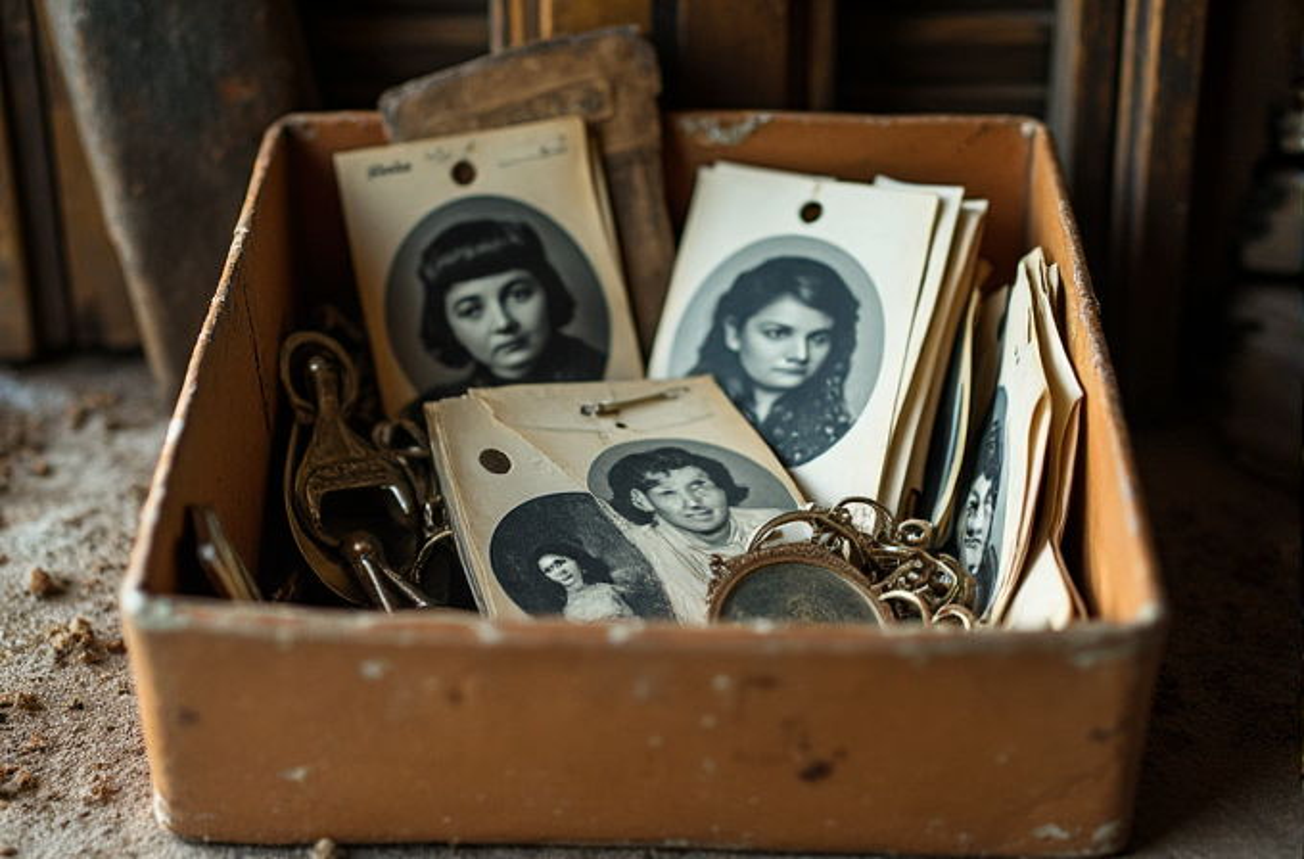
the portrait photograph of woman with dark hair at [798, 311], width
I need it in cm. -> 6.9 centimeters or so.
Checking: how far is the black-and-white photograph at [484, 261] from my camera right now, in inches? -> It's 21.3 inches away.
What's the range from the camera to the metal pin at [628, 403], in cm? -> Roughly 51.7 centimeters from the viewpoint.
